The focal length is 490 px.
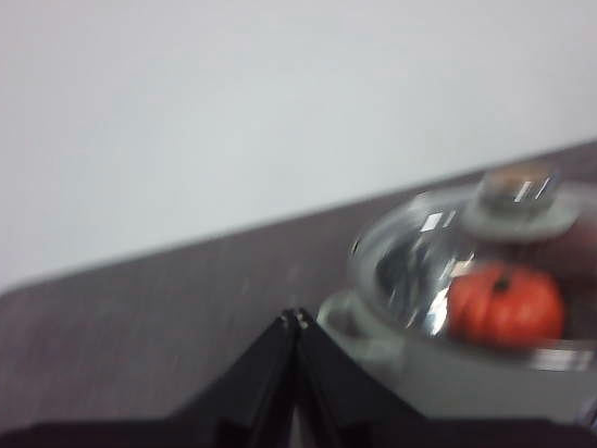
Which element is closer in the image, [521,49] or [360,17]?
[360,17]

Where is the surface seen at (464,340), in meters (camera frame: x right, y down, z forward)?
(0.089, 0.063, 0.267)

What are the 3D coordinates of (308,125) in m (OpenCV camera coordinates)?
(0.016, -0.158, 0.793)

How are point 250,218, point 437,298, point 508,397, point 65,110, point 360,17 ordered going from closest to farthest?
point 508,397
point 437,298
point 65,110
point 360,17
point 250,218

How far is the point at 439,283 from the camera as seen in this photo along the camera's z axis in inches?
17.14

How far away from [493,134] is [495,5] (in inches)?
8.55

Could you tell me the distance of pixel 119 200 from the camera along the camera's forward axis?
2.462ft

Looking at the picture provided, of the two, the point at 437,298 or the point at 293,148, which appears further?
the point at 293,148

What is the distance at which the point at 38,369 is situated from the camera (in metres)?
0.546

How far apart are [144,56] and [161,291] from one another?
1.065 ft

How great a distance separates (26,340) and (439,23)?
744 millimetres

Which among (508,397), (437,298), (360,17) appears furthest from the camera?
(360,17)

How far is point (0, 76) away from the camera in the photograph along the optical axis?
641 mm

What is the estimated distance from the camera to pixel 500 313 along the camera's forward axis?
1.147 feet

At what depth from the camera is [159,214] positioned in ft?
2.547

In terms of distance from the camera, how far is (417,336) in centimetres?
28.5

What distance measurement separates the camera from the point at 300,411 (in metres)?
0.111

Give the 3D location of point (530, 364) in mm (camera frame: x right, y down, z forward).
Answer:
(116, 71, 249)

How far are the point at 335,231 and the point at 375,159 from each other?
0.184 metres

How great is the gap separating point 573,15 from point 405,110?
0.337 metres

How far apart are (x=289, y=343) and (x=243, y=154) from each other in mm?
689

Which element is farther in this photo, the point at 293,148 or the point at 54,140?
the point at 293,148

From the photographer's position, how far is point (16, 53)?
636 millimetres
